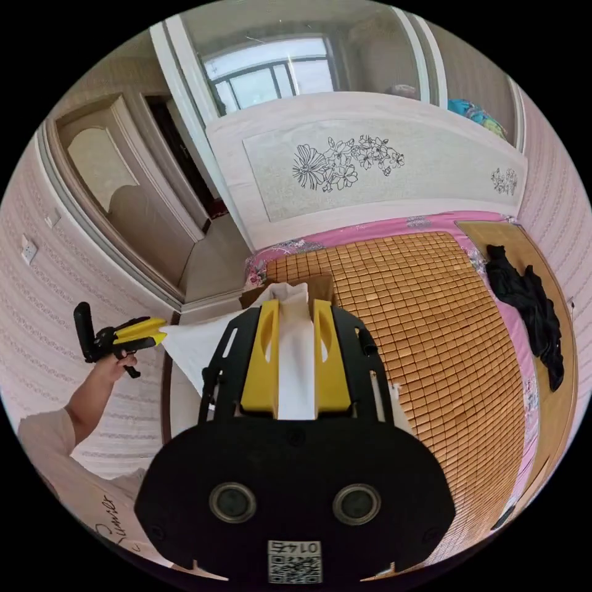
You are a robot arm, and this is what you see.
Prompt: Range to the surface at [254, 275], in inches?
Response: Roughly 15.7 inches from the viewpoint.

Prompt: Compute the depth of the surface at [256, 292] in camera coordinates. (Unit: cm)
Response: Roughly 38.1 centimeters from the viewpoint.

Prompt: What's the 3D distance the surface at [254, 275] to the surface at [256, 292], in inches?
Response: I get 1.8 inches.

